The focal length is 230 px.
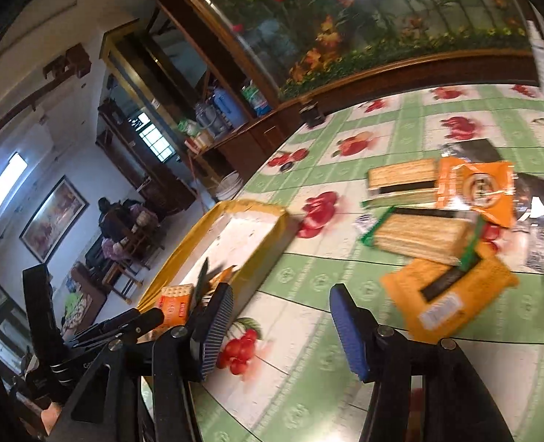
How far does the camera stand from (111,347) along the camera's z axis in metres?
0.062

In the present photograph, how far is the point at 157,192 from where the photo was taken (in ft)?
12.557

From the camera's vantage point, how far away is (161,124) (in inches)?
78.88

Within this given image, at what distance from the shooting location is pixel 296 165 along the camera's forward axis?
461mm

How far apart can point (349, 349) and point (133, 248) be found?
3.375m

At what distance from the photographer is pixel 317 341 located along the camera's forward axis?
6.84 inches

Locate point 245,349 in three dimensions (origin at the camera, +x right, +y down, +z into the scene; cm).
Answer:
(-2.8, 13.3, 20.7)

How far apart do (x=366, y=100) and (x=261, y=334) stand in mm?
1250

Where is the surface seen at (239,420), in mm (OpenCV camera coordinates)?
(-32, 181, 144)

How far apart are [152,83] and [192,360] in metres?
2.427

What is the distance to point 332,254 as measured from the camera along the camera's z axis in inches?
9.39

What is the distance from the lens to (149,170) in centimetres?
337.1

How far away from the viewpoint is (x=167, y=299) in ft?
0.983

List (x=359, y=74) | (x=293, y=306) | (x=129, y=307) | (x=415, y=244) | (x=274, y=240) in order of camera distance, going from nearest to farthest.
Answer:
(x=415, y=244), (x=293, y=306), (x=274, y=240), (x=359, y=74), (x=129, y=307)

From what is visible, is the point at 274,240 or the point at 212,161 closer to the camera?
the point at 274,240

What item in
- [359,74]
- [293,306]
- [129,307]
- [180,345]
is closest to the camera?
[180,345]

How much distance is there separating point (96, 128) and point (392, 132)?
5139 millimetres

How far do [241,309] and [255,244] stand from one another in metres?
0.109

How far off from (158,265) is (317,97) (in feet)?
8.868

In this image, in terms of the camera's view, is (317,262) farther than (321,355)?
Yes

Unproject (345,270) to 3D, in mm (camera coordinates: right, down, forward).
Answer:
(73, 49, 212)

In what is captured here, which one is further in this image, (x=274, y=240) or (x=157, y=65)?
(x=157, y=65)

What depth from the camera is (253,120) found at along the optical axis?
4.989ft
